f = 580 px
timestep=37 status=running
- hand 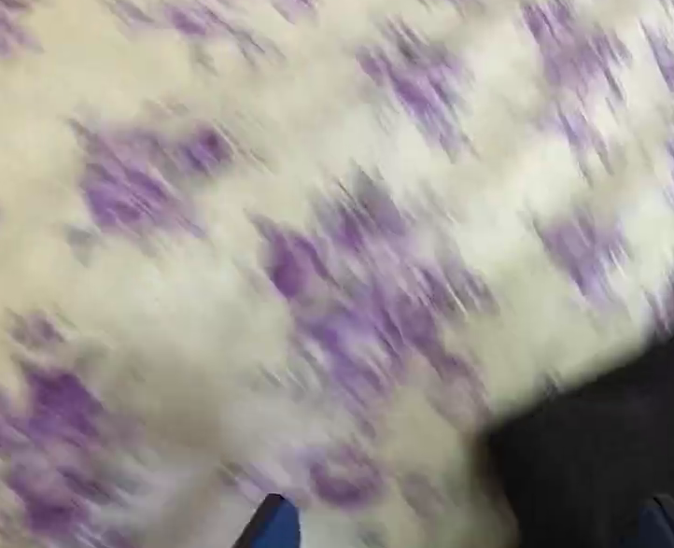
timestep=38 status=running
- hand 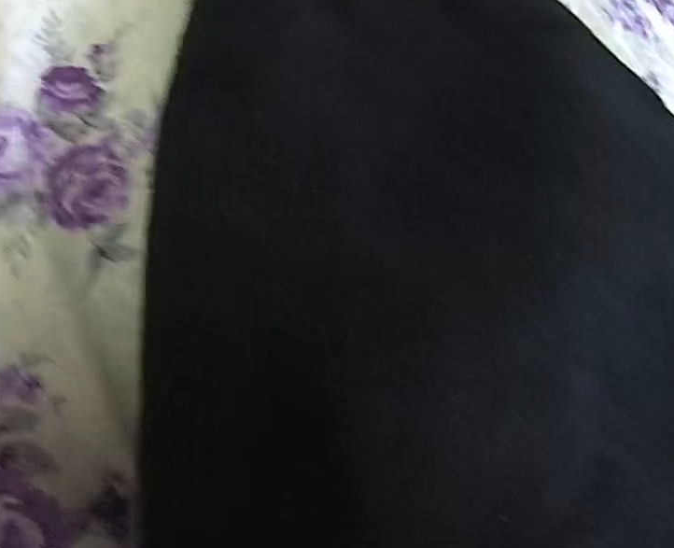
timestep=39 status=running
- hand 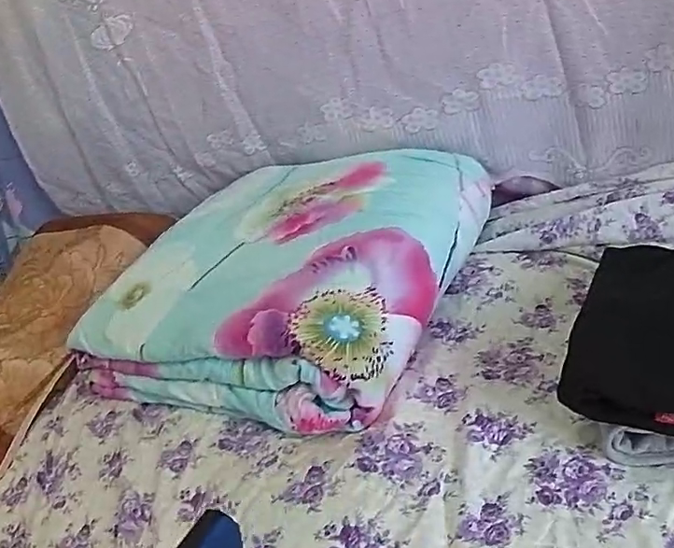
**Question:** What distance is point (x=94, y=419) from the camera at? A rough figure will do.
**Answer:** 67 cm.

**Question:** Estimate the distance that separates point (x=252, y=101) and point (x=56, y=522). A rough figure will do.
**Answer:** 64 cm.

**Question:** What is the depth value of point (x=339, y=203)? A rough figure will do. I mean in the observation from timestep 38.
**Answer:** 11 cm.

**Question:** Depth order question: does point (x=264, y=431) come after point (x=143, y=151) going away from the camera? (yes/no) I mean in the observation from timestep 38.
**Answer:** No.

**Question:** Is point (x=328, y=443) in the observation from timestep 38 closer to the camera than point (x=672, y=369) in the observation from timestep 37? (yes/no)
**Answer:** Yes.

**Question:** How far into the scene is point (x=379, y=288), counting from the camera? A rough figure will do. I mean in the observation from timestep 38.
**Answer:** 11 cm.

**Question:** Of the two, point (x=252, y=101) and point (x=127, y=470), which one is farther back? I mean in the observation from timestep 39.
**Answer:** Point (x=252, y=101).

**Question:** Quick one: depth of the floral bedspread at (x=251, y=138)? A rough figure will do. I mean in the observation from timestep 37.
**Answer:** 17 cm.

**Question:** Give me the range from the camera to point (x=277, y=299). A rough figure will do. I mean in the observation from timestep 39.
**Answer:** 58 cm.

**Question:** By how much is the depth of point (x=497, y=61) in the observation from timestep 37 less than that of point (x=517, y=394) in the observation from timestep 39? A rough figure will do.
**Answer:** 31 cm.

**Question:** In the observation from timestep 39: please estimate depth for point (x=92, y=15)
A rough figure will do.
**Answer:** 85 cm.

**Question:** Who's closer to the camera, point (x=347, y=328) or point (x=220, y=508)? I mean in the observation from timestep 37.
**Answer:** Point (x=220, y=508).

